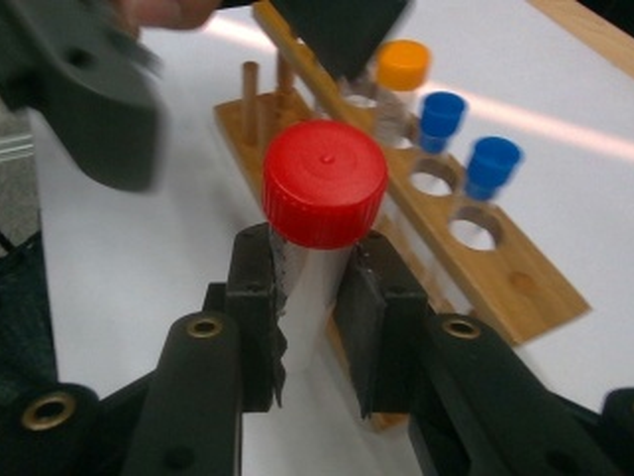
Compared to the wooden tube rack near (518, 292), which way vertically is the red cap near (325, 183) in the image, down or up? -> Up.
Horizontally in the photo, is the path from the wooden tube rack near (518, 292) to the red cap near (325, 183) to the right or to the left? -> Left.
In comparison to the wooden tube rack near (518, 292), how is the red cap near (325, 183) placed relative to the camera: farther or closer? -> Closer.
